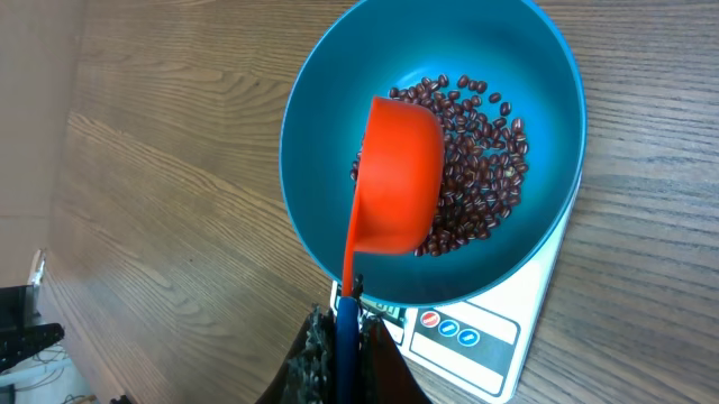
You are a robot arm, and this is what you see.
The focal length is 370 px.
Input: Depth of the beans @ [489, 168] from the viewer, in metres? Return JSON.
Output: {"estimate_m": 0.214}
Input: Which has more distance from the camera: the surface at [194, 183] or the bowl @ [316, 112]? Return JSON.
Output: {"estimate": "surface at [194, 183]"}
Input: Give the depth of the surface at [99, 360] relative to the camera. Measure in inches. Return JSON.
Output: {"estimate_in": 23.4}
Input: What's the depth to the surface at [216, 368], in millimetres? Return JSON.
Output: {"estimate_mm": 421}
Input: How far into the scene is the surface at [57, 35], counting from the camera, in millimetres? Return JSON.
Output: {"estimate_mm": 672}
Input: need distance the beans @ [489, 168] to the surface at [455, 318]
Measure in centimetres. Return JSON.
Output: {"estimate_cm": 10.6}
